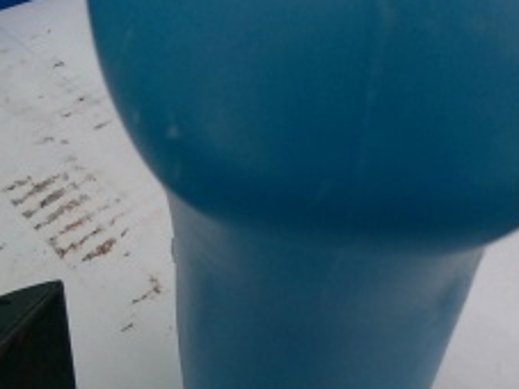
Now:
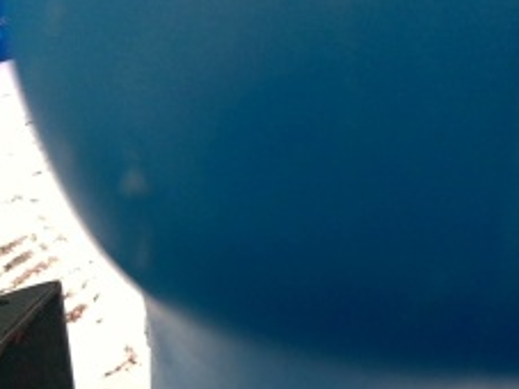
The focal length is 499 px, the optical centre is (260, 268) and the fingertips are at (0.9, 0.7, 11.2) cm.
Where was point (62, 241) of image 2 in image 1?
[92, 180]
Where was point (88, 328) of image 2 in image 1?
[116, 261]
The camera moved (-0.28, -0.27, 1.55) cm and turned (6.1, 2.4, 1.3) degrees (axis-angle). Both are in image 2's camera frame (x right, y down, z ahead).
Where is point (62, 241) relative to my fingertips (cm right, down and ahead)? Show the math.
In image 1: (92, 180)
Lens distortion: small
With the camera's turn undone = (92, 180) rotated by (-6.1, -2.4, -1.3) degrees = (69, 237)
Shift in x = 69 - 62 = 7 px, too small to triangulate
Depth by eye ~ 23.1 cm
Right of the camera = (x - centre x) * depth / focal length = (62 - 260) * 23.1 / 499 = -9.2 cm
Down from the camera = (y - centre y) * depth / focal length = (241 - 268) * 23.1 / 499 = -1.2 cm
Offset = (right, down, depth) - fingertips = (-9.2, -1.2, 23.1) - (0.9, 0.7, 11.2) = (-10.1, -1.9, 11.9) cm
Between the fingers? no
